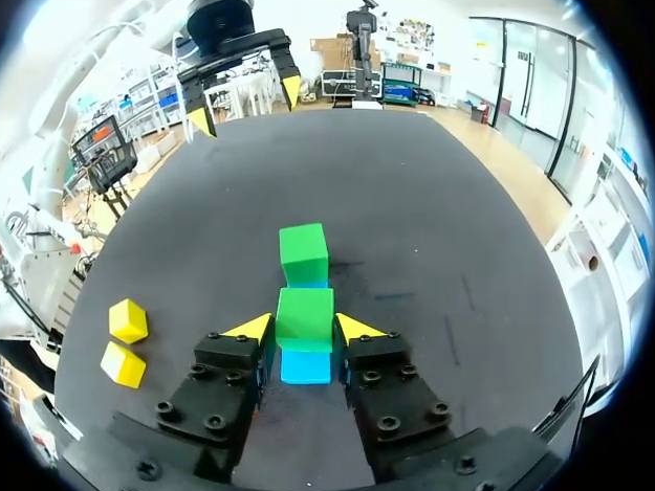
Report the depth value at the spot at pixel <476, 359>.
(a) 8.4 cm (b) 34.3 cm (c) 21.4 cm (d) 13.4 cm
d
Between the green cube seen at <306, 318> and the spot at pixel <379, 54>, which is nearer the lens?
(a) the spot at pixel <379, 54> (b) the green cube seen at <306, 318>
b
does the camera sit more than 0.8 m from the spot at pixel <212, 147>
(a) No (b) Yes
a
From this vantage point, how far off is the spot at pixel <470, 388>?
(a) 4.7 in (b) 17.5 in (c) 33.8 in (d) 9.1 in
a
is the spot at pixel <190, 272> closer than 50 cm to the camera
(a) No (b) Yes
b
